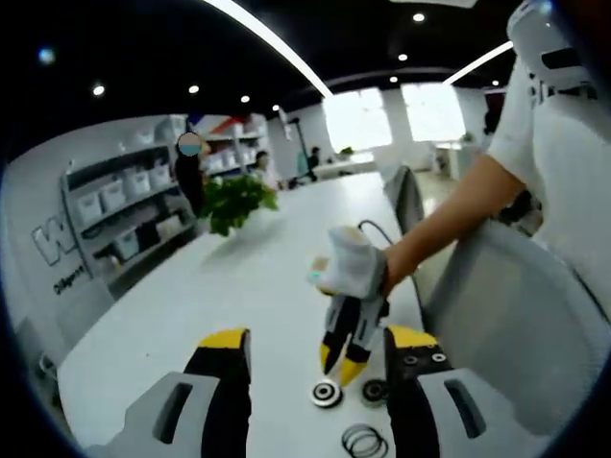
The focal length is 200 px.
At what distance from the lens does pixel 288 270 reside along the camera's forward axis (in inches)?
22.14

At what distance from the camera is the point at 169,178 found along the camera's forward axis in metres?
1.955

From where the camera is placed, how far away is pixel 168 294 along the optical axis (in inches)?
23.46

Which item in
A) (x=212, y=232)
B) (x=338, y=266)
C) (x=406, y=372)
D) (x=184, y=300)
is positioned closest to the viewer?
(x=406, y=372)

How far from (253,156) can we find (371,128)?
2.855 m

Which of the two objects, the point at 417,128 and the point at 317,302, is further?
the point at 417,128

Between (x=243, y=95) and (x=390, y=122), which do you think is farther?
(x=390, y=122)

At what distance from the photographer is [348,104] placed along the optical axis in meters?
4.288

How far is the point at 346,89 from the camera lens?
13.645 feet

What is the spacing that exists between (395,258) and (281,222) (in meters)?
0.800

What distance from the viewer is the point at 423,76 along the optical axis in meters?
3.346

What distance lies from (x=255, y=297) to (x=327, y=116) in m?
5.094

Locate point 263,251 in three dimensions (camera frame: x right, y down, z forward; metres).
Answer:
(-0.154, 0.081, 0.737)

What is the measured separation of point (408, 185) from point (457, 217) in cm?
79.3

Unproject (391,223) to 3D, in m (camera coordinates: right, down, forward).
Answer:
(0.298, -0.021, 0.666)

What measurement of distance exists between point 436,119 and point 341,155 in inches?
106.18

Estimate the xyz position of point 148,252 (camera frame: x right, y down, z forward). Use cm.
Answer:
(-161.1, 22.2, 162.8)

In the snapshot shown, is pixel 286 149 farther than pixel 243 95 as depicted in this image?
Yes

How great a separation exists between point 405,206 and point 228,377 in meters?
1.096

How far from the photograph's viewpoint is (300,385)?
0.237m

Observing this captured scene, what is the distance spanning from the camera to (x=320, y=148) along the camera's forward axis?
16.002 ft

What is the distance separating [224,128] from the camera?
10.276 feet

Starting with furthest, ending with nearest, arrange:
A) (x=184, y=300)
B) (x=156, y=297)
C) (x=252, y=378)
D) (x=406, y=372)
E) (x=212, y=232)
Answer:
(x=212, y=232)
(x=156, y=297)
(x=184, y=300)
(x=252, y=378)
(x=406, y=372)
